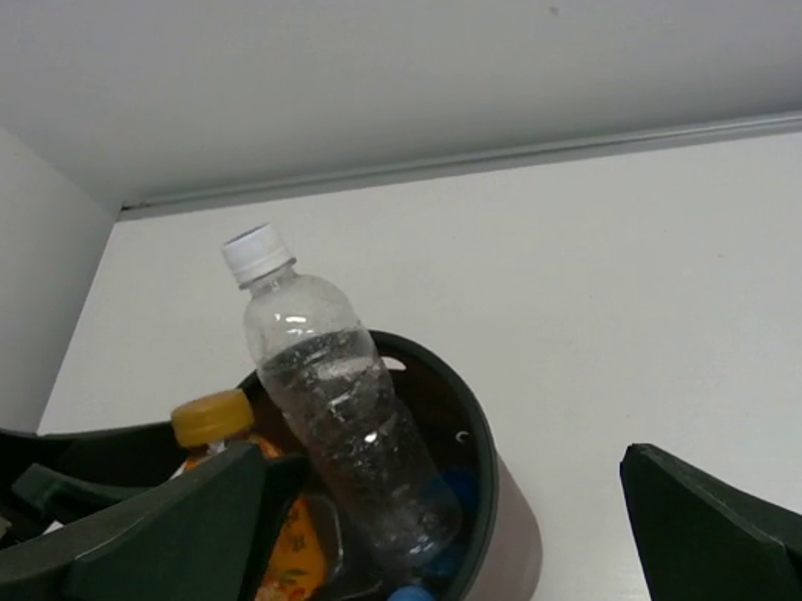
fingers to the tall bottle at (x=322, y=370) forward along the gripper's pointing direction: 5.1 in
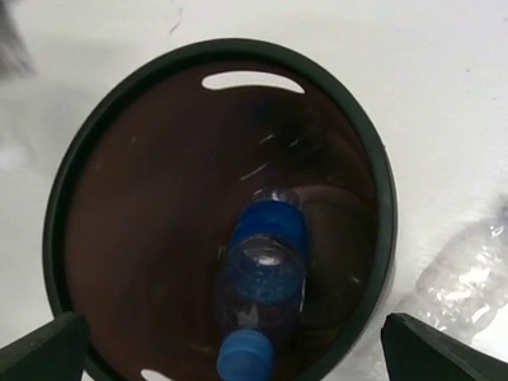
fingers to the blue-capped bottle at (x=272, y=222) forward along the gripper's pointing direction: 7.4 in
